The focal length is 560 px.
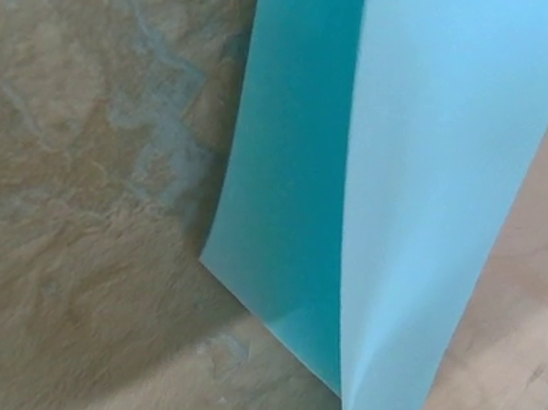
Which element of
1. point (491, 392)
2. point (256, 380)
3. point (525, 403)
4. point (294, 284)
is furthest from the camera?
point (525, 403)

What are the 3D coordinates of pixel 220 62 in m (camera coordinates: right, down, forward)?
(-0.007, -0.019, 0.077)

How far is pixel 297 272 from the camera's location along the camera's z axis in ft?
0.29

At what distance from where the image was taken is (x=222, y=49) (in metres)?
0.08

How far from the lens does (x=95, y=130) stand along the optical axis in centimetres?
7.0

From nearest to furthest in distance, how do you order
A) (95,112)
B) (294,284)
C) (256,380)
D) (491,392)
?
(95,112) < (294,284) < (256,380) < (491,392)

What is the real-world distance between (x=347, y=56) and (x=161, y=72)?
24mm

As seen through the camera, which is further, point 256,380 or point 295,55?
point 256,380

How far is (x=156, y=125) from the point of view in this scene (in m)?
0.07

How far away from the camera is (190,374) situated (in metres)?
0.10

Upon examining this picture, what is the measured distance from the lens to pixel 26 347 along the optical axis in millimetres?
77

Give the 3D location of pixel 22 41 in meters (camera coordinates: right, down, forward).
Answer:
(-0.025, -0.016, 0.061)

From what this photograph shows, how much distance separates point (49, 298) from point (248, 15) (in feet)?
0.15

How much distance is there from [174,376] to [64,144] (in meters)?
0.05

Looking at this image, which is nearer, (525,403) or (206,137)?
(206,137)

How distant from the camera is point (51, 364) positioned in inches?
3.21

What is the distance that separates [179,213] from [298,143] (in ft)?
0.07

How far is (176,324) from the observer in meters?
0.09

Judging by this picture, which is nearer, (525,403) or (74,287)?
(74,287)

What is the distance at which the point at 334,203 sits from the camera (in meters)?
0.09

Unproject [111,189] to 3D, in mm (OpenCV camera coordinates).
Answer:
(-21, -2, 75)
